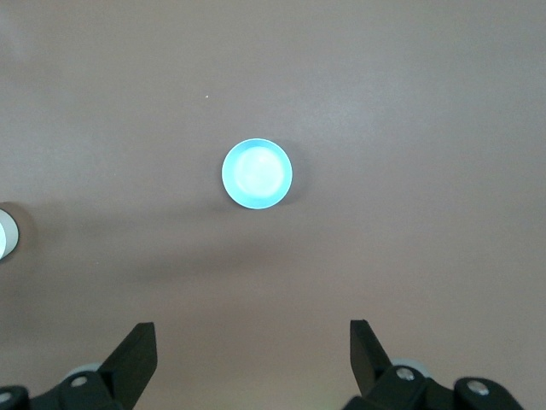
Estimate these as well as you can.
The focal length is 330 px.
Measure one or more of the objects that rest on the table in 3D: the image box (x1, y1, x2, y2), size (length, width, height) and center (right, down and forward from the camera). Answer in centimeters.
- light blue bowl: [222, 138, 293, 209], [12.1, 12.0, 2.4], [-2.8, -5.6, 59.6] cm

